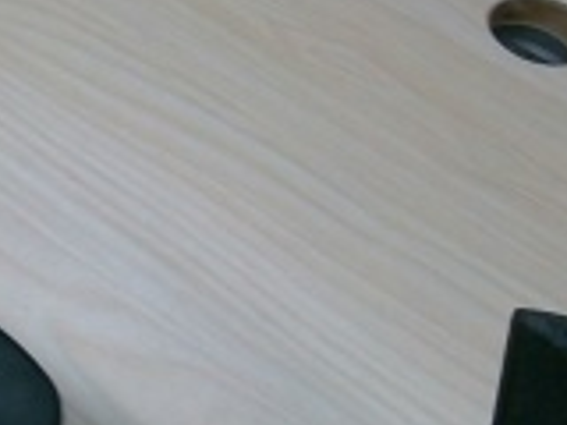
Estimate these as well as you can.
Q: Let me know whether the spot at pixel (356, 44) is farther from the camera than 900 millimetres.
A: no
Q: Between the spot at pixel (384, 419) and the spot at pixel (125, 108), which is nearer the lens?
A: the spot at pixel (384, 419)
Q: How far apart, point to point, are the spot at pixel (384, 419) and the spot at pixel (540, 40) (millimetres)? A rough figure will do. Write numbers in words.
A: two hundred fourteen millimetres
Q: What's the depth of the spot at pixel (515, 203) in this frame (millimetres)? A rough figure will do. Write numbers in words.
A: three hundred forty millimetres
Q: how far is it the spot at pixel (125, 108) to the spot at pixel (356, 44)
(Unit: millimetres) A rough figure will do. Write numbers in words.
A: one hundred fourteen millimetres
